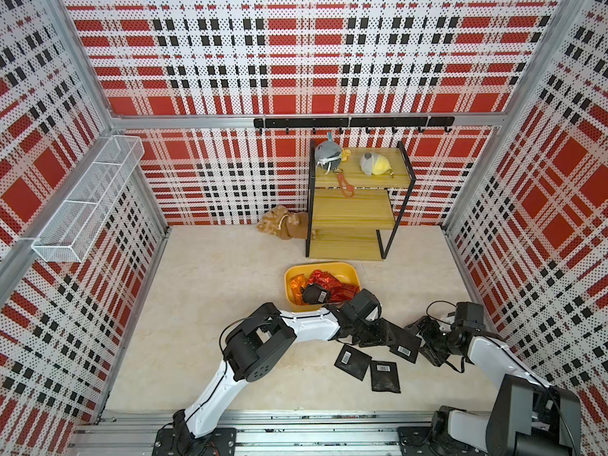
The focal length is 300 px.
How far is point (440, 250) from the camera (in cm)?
117.7
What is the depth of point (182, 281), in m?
1.085
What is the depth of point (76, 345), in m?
0.782
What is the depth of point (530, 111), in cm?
85.8
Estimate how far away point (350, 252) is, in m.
1.140
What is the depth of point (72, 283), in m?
0.774
